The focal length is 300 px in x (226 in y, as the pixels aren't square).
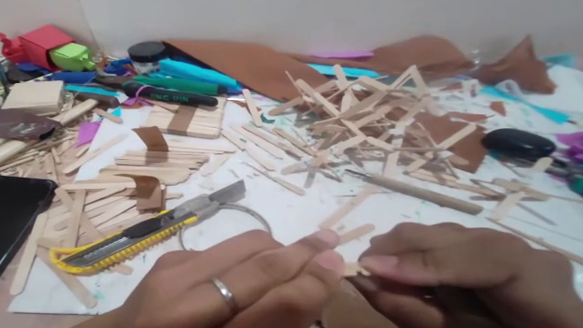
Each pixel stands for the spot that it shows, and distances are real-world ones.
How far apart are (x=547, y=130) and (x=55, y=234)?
1.899ft

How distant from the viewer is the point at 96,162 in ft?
0.95

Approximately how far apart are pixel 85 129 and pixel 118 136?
5.1 cm

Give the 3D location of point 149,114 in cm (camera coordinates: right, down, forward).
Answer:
(-18.0, -8.5, 35.3)

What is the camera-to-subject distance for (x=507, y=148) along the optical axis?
400 millimetres

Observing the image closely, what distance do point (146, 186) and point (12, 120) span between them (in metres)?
0.22

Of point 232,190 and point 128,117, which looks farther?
point 128,117

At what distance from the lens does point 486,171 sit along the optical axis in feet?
1.27

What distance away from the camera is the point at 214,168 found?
1.042 feet

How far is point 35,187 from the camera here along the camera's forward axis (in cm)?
24.7

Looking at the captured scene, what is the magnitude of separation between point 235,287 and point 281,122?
0.32m

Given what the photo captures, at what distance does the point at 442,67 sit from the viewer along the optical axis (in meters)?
0.47

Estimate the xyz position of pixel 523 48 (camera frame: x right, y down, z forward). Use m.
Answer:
(0.291, -0.199, 0.485)

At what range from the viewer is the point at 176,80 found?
400 millimetres

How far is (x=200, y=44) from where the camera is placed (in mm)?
422

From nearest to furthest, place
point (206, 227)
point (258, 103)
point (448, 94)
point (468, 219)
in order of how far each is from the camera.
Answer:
point (206, 227), point (468, 219), point (258, 103), point (448, 94)

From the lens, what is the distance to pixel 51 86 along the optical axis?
36.9 cm

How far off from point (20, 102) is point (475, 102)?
0.60 m

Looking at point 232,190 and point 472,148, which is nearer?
point 232,190

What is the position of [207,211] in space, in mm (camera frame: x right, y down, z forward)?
(-78, 58, 260)

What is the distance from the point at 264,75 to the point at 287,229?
28.6cm

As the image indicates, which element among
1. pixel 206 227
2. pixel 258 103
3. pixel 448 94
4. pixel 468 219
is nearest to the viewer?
pixel 206 227
